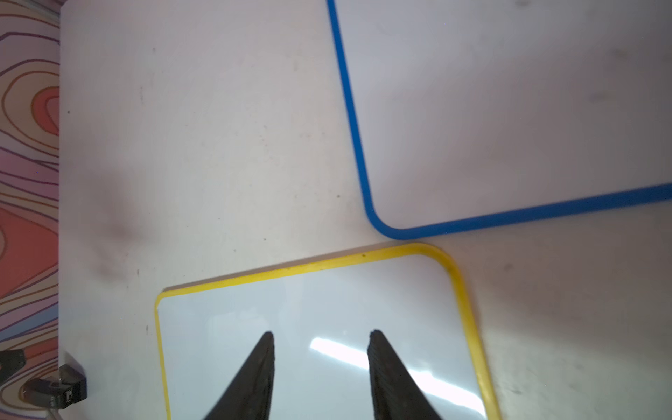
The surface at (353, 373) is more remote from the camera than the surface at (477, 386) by 3.3 centimeters.
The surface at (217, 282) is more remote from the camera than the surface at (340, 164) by 6.1 centimeters.
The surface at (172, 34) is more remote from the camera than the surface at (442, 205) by 13.0 centimeters.
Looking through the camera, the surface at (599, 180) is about 10.0 centimeters away.
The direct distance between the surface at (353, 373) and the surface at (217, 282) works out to 14.1 centimeters.
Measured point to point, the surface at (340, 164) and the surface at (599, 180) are 12.3 centimeters apart.
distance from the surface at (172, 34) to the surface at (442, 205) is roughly 32.0 centimeters
